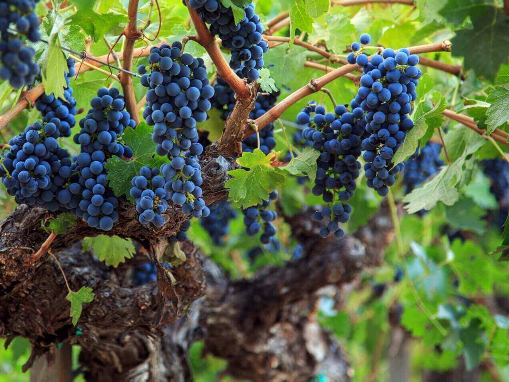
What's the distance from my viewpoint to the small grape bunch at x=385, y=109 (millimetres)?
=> ~962 millimetres
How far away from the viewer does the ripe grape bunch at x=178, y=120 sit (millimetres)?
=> ~919 millimetres
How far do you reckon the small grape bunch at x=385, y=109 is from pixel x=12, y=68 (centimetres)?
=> ~42.4 centimetres
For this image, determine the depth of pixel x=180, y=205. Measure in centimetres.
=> ~96.2 centimetres
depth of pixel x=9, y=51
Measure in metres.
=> ~0.773 metres
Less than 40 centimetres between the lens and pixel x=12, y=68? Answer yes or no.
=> no
